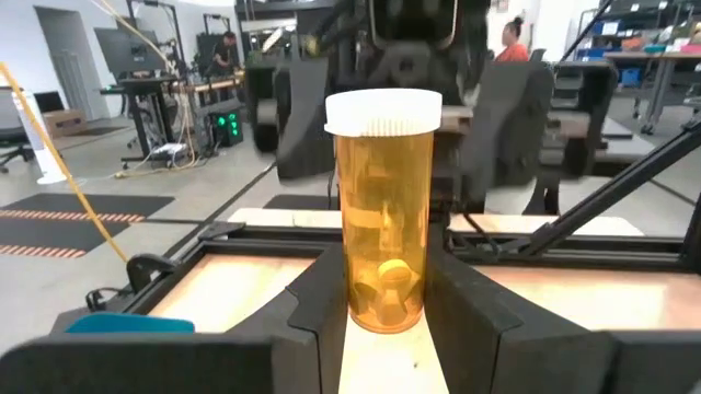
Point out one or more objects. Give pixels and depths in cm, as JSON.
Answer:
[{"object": "bottle", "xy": [382, 208], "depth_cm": 8.2}]

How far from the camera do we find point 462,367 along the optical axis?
75 millimetres

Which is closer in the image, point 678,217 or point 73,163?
point 678,217

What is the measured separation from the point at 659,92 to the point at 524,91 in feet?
18.87

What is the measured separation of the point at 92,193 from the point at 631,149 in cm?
392.7

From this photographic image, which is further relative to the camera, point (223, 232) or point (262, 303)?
point (223, 232)

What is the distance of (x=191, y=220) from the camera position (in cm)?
267.5

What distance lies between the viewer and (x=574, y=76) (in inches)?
6.41

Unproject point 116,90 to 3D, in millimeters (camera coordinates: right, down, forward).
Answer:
(-2426, -1129, 3601)

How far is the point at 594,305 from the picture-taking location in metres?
0.43

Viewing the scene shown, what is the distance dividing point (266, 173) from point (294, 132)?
3615 mm

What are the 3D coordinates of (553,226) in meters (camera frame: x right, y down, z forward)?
(0.279, 0.036, 0.491)

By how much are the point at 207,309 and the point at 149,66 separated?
13.327 ft

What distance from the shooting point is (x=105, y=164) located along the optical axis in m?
4.10

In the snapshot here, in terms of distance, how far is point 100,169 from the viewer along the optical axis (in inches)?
154.69

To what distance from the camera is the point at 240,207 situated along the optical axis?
2867mm

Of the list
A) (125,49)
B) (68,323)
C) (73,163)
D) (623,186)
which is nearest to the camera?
(623,186)

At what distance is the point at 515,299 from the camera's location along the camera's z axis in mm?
70
